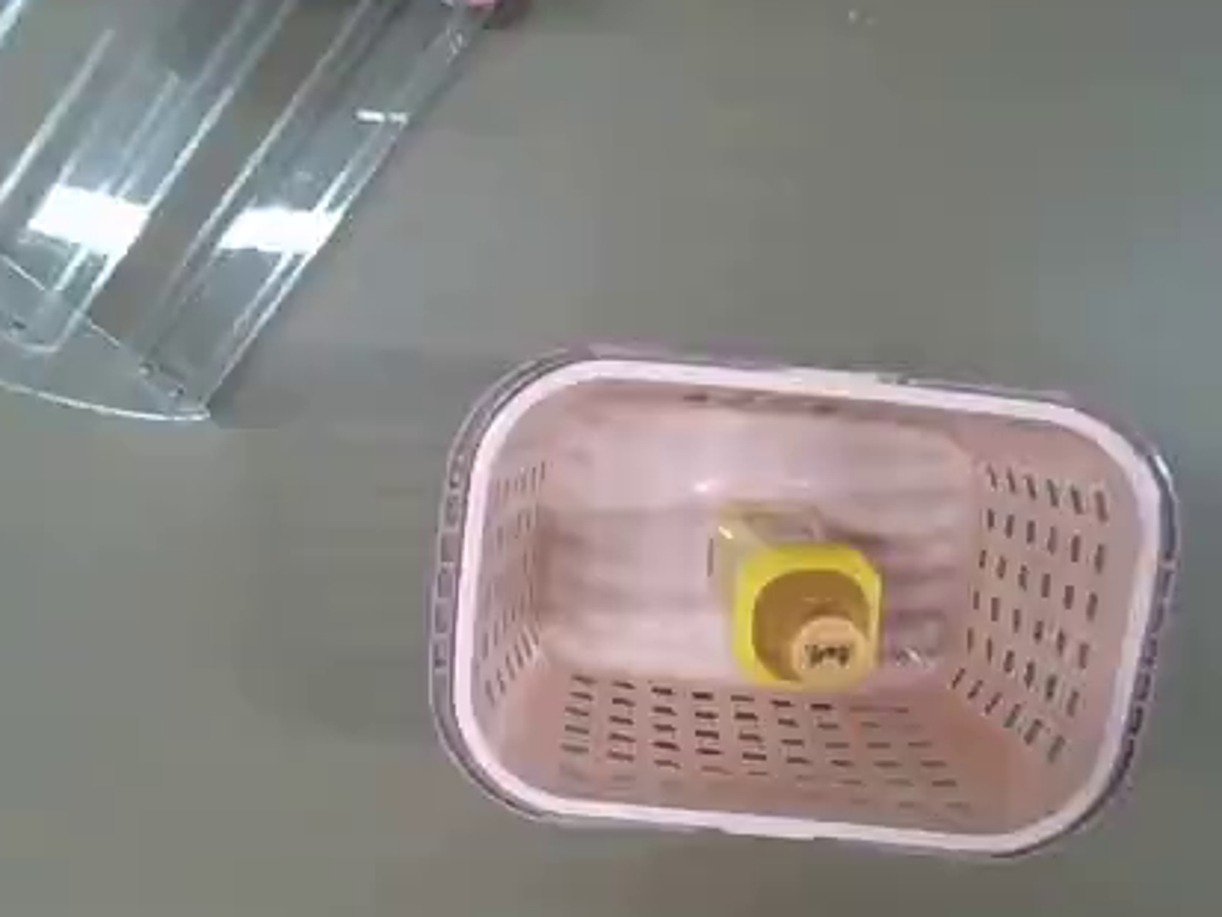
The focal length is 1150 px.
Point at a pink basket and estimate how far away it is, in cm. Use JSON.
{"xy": [1010, 516], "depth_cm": 58.8}
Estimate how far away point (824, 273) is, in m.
0.614
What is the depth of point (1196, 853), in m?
0.679
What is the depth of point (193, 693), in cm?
66.1
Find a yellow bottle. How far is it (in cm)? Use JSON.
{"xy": [800, 596], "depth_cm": 45.3}
